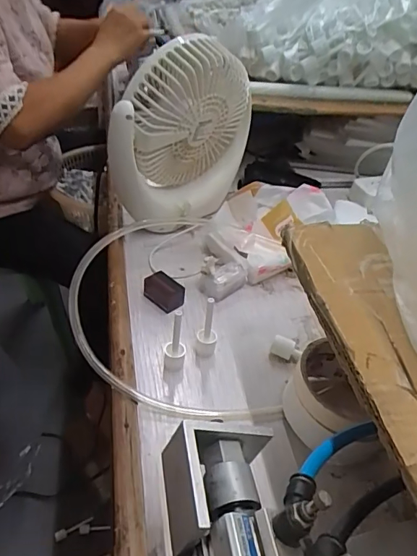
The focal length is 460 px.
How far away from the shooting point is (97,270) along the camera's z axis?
784 millimetres

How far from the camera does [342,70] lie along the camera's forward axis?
667 mm

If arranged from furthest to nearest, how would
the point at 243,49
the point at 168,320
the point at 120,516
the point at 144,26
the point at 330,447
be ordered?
the point at 144,26 > the point at 243,49 > the point at 168,320 > the point at 120,516 > the point at 330,447

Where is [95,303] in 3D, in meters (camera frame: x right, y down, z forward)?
(-0.199, 0.045, 0.803)

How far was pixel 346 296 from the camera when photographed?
29.3 centimetres

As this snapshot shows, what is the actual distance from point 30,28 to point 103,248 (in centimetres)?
59.2

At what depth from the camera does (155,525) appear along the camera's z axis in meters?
0.30

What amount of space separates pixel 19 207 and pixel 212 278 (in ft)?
1.83

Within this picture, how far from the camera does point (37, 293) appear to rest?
1.47 metres

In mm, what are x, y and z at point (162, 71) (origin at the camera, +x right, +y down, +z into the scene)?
(-46, -206, 459)

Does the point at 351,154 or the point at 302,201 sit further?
the point at 351,154

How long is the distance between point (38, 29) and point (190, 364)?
30.86 inches

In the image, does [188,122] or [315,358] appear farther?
[188,122]

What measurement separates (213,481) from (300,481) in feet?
0.17

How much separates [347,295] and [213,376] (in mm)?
165

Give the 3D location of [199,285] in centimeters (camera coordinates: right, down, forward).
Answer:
(-0.9, 0.8, 49.9)

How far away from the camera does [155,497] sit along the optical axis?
31.9 centimetres

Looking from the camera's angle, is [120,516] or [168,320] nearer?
[120,516]

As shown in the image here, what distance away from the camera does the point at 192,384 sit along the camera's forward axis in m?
0.41

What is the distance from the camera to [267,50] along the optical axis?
67.5 cm

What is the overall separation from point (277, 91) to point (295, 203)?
0.701 feet

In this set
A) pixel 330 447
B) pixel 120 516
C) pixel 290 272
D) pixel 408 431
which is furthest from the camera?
pixel 290 272

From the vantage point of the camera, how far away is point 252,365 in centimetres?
42.9
